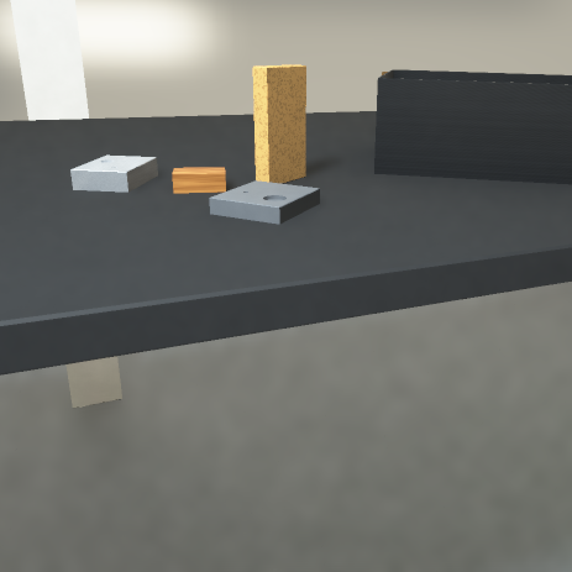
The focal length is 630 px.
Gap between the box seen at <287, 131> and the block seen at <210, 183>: 0.029 m
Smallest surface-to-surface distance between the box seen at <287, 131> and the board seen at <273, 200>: 0.032 m
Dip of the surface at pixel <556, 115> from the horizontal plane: 90°
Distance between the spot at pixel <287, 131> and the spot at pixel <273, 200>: 0.121 m
